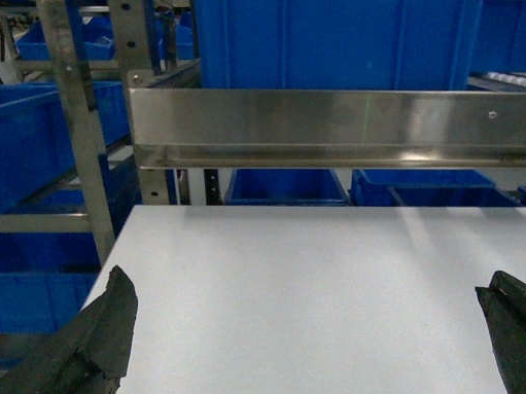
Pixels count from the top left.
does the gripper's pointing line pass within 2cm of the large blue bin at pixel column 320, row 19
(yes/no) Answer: No
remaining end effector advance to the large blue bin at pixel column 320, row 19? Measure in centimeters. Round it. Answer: Around 44cm
